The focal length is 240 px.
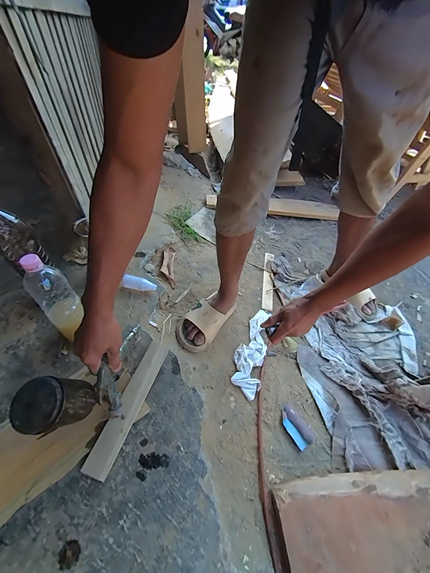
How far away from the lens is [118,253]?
38.1cm

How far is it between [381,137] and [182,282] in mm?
652

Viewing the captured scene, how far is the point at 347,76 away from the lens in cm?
42.8

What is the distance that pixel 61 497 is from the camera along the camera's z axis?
431 millimetres

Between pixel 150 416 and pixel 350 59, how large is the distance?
783mm

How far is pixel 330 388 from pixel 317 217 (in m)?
0.911

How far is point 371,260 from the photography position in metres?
0.411

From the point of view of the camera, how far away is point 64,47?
65.6 cm

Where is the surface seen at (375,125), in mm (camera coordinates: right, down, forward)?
(319, -320, 471)

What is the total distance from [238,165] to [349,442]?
2.320ft

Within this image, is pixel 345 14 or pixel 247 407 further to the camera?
pixel 247 407

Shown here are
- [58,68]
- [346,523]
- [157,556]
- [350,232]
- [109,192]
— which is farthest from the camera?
[350,232]

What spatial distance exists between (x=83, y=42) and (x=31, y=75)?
1.684 ft

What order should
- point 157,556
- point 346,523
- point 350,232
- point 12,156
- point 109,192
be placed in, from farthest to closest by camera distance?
point 12,156 > point 350,232 > point 346,523 > point 157,556 > point 109,192

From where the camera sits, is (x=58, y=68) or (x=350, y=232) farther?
(x=350, y=232)

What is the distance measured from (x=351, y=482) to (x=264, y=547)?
23.3 cm

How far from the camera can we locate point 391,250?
0.381 metres

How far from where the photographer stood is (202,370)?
2.124 feet

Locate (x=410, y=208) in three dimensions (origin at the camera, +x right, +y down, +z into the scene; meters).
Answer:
(0.289, -0.116, 0.351)

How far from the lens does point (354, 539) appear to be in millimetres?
460

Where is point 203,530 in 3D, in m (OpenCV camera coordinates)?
(-0.020, 0.440, 0.429)

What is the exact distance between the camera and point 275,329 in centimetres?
55.8
